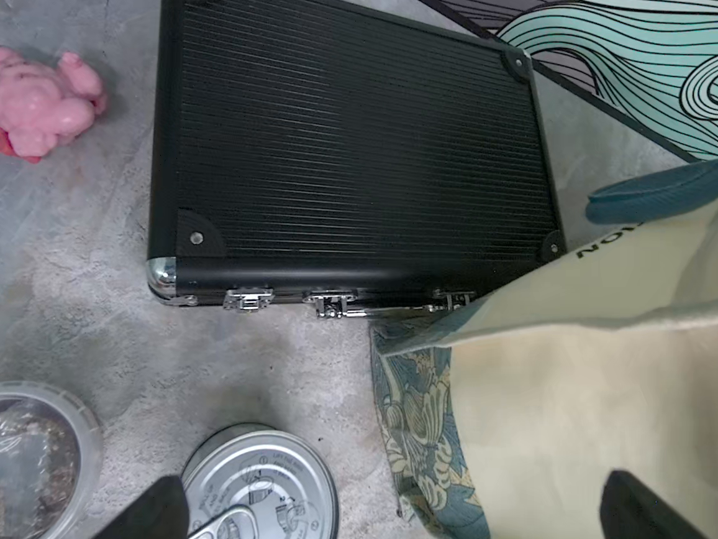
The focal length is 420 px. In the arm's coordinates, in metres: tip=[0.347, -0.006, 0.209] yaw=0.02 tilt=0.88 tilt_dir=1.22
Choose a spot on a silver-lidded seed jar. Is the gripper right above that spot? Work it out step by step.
Silver-lidded seed jar: pixel (269, 509)
Where the gripper would land: (294, 444)
Gap right in the picture ≈ -0.010 m
Gap up in the picture ≈ -0.025 m
Picture right, in the arm's axes = (cos(yaw), sin(yaw)) = (cos(0.02), sin(0.02)) = (1.000, 0.020)
Picture up, in the arm's axes = (-sin(yaw), cos(yaw)) = (-0.020, 1.000)
Move = gap right × picture right + gap up × picture up = -0.010 × (1.000, 0.020) + (-0.025) × (-0.020, 1.000) = (-0.009, -0.025) m
New position = tip + move = (0.347, -0.006) + (-0.009, -0.025) = (0.338, -0.031) m
Distance to move = √((-0.009)² + (-0.025)²) = 0.027 m
Lined up (within 0.02 m)? 0.027 ≥ 0.02, so no
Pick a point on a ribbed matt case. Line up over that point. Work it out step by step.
Ribbed matt case: pixel (353, 146)
Where the gripper would land: (294, 444)
Gap right in the picture ≈ 0.028 m
Gap up in the picture ≈ 0.167 m
Picture right, in the arm's axes = (cos(yaw), sin(yaw)) = (cos(0.02), sin(0.02)) = (1.000, 0.020)
Picture up, in the arm's axes = (-sin(yaw), cos(yaw)) = (-0.020, 1.000)
Move = gap right × picture right + gap up × picture up = 0.028 × (1.000, 0.020) + 0.167 × (-0.020, 1.000) = (0.025, 0.168) m
New position = tip + move = (0.347, -0.006) + (0.025, 0.168) = (0.372, 0.162) m
Distance to move = √(0.025² + 0.168²) = 0.170 m
Lined up before moving (within 0.02 m)? 0.170 ≥ 0.02, so no
